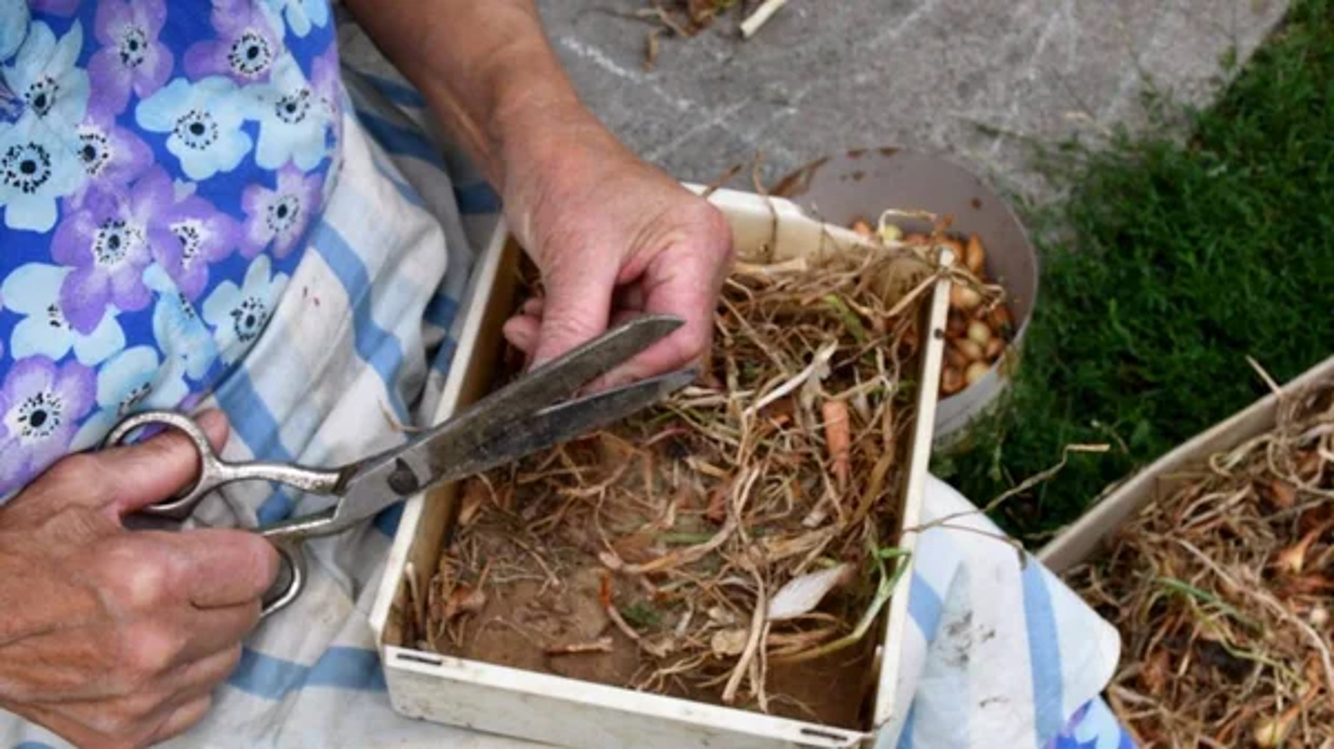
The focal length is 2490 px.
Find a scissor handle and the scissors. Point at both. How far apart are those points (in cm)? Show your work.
Scissor handle: pixel (216, 465), depth ≈ 96.3 cm
Scissors: pixel (430, 450), depth ≈ 94.2 cm
Gap in the image plane ≈ 8.5 cm
Depth gap = 96.3 − 94.2 = 2.1 cm
Distance = √(gap in the image plane² + depth gap²) = √(8.5² + 2.1²) = 8.8 cm
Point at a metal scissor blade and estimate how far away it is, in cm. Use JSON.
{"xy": [483, 447], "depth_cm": 95.1}
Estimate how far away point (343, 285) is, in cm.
103.5
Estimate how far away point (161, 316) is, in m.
0.960
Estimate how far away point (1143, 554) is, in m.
1.278
